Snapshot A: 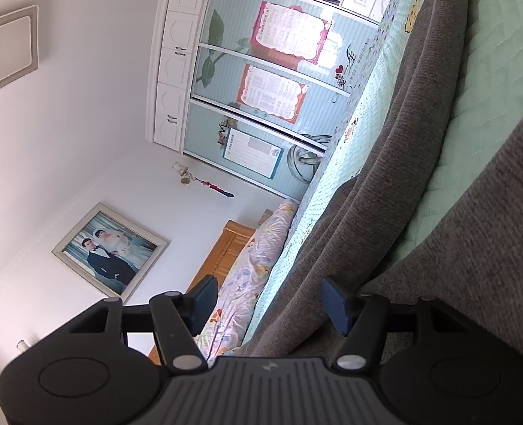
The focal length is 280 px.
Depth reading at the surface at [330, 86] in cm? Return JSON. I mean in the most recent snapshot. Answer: {"answer_cm": 223}
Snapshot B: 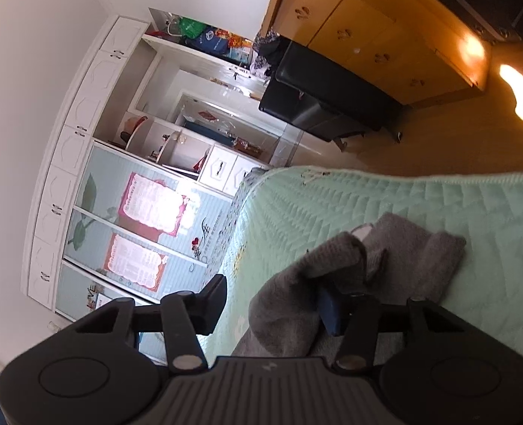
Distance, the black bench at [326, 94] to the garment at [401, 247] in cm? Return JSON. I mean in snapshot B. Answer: {"answer_cm": 103}
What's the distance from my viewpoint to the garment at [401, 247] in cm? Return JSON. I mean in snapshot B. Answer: {"answer_cm": 15}
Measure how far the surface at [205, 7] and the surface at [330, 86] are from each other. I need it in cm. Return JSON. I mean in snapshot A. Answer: {"answer_cm": 141}
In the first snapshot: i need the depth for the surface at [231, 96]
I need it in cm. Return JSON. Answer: {"answer_cm": 266}
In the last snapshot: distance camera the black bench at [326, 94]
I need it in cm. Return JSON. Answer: {"answer_cm": 103}
